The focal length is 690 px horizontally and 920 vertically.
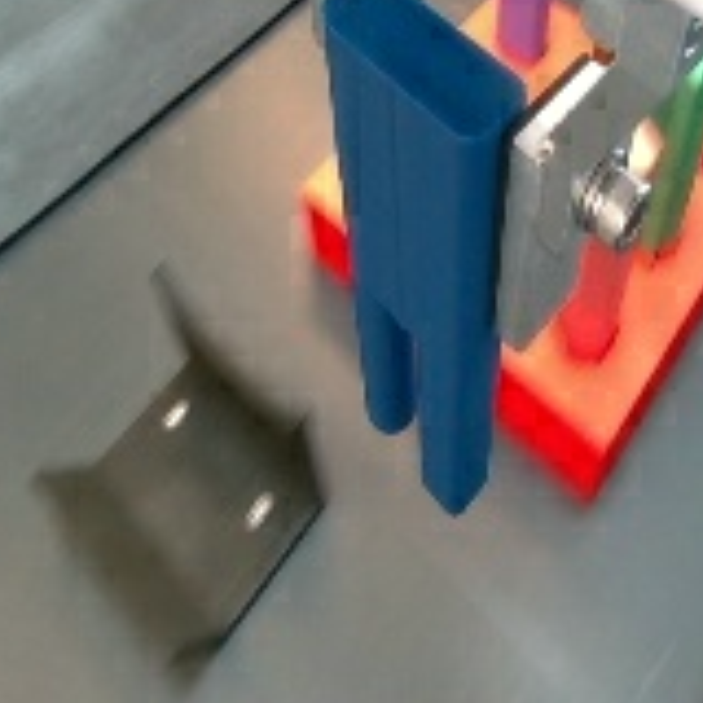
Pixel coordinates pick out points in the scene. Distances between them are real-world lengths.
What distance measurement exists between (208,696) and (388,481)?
0.130 meters

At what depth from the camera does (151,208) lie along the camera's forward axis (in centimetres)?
52.7

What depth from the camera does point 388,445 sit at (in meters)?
0.415

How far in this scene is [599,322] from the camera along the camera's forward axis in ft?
1.146

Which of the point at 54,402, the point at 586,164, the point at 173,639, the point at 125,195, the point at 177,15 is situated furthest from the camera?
the point at 177,15

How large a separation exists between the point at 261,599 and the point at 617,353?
22.1 cm

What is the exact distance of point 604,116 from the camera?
10.3 centimetres

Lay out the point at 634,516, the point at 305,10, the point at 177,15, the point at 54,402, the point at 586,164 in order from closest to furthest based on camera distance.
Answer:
the point at 586,164
the point at 634,516
the point at 54,402
the point at 177,15
the point at 305,10

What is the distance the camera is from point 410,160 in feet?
0.374

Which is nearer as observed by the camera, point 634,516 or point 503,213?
point 503,213

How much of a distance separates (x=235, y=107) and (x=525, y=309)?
48.9 cm

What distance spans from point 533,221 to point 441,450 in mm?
64

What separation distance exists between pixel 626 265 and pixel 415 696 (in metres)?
0.195

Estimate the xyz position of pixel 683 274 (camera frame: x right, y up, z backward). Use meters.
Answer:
(0.195, 0.034, -0.386)

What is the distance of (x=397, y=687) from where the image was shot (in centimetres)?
35.2

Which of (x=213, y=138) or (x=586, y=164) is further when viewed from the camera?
(x=213, y=138)

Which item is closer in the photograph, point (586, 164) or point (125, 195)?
point (586, 164)

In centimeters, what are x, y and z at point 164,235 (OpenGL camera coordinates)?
(-13.4, 6.4, -51.2)

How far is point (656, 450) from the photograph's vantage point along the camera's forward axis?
39.3 centimetres

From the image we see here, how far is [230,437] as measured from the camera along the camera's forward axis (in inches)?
16.60

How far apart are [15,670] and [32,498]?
77 millimetres

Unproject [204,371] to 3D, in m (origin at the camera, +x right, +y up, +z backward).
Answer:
(-0.088, -0.009, -0.425)

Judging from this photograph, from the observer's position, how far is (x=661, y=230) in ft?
1.239
